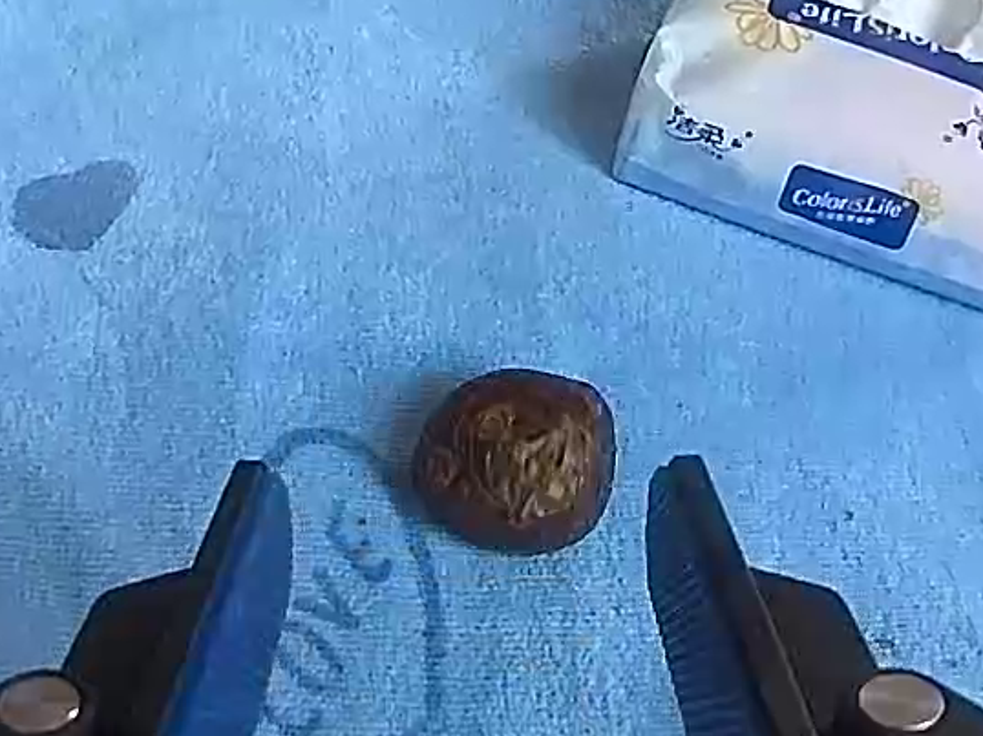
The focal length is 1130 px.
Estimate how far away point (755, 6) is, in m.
0.308
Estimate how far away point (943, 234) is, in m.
0.288
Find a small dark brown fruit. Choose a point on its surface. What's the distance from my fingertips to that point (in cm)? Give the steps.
Where the fingertips would meet: at (465, 494), depth ≈ 13.1 cm
Small dark brown fruit: at (514, 464), depth ≈ 21.9 cm
Ahead = object depth − fingertip depth = 21.9 − 13.1 = 8.8 cm
Right of the fingertips ≈ 1.0 cm
Down from the fingertips ≈ 1.7 cm
Total distance = √(ahead² + right² + down²) = √(8.8² + 1.0² + 1.7²) = 9.0 cm
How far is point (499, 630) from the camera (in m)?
0.210
